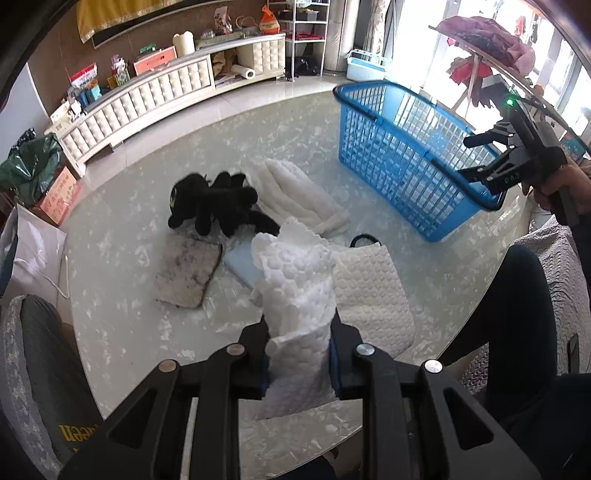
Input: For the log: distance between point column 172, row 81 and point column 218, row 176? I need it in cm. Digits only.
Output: 133.1
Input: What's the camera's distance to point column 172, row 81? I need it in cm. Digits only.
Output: 95.7
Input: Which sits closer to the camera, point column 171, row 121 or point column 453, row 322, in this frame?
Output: point column 453, row 322
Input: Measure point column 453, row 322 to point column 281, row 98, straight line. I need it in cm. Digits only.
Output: 154.0
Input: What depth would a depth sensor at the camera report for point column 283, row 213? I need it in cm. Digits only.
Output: 28.9
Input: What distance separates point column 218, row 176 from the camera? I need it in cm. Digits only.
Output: 28.8
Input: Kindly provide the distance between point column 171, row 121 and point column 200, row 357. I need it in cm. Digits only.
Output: 150.6
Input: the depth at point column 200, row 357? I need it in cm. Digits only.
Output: 21.5
